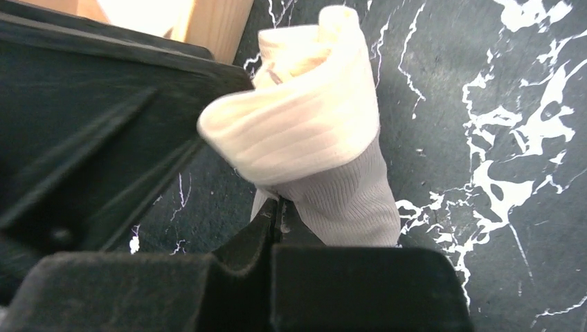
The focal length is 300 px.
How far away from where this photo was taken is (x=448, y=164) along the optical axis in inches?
6.04

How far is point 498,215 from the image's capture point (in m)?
0.152

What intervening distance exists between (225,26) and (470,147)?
13.5 cm

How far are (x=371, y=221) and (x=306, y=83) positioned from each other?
7.0 centimetres

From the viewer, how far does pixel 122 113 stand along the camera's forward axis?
0.263 feet

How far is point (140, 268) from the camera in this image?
3.3 centimetres

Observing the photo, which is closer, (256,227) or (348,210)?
(256,227)

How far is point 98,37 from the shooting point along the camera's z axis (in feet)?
0.241

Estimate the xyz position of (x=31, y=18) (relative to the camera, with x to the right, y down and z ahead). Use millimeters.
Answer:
(-75, -43, 86)

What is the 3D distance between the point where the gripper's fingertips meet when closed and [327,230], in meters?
0.029

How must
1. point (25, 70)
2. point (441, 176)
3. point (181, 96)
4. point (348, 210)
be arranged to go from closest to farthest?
point (25, 70) → point (181, 96) → point (348, 210) → point (441, 176)

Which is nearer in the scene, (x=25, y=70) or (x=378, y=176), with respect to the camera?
(x=25, y=70)

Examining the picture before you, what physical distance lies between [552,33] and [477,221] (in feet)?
0.301

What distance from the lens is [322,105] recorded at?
98 mm

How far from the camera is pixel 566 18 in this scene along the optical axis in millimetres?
126

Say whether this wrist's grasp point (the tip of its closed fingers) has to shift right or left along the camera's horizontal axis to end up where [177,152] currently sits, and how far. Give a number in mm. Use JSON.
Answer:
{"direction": "left", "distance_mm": 29}

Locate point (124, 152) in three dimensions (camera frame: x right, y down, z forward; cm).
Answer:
(-4.7, -0.5, 8.3)

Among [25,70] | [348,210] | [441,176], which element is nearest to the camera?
[25,70]

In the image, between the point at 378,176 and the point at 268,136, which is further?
the point at 378,176

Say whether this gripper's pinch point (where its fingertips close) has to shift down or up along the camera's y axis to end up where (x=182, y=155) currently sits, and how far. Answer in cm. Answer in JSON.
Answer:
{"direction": "up", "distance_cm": 2.2}

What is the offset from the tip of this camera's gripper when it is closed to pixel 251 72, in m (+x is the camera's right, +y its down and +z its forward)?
(-0.016, -0.073, 0.022)

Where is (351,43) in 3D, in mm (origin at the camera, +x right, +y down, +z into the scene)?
(20, -43, 103)

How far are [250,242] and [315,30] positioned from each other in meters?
0.079

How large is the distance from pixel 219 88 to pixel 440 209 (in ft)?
0.423

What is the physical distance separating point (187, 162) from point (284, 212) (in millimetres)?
42

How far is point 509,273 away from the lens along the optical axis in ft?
0.516

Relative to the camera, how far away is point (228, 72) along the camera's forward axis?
9.9cm
